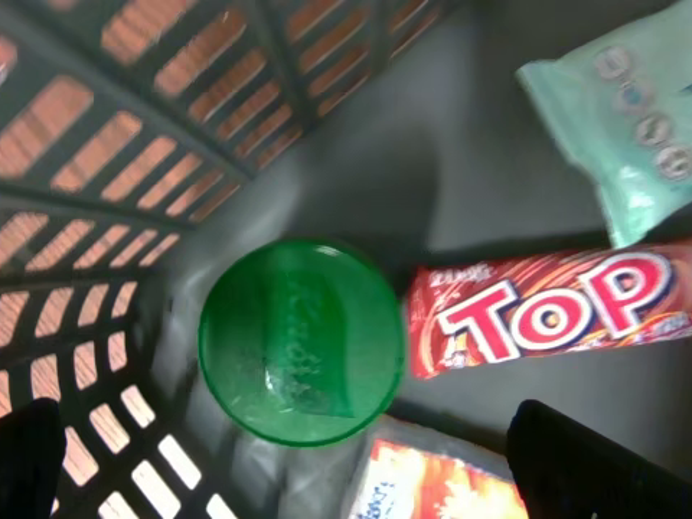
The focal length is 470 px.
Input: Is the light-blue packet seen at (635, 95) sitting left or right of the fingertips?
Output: right
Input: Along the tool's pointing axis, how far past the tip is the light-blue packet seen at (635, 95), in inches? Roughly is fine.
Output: 5 inches
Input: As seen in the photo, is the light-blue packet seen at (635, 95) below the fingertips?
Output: no
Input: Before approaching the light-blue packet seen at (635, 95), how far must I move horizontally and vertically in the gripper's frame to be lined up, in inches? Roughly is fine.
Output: 6 inches right, 2 inches up
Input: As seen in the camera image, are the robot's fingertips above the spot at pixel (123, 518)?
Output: yes
